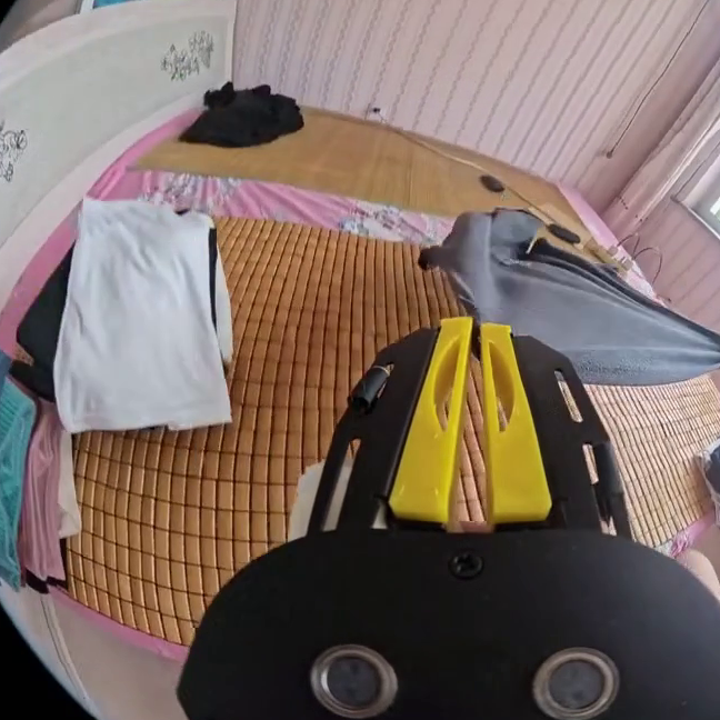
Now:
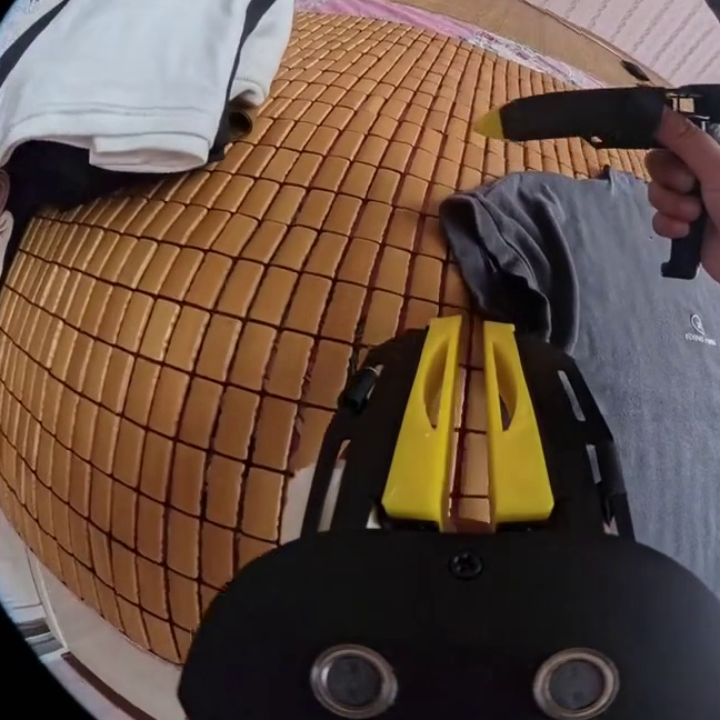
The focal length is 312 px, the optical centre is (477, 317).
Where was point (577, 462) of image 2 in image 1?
on the gripper
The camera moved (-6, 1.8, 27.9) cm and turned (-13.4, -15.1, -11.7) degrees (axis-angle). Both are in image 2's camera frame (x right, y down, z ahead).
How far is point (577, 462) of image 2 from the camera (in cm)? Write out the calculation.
In image 1: it moves with the camera, so can't triangulate
Estimated depth ≈ 6.8 cm
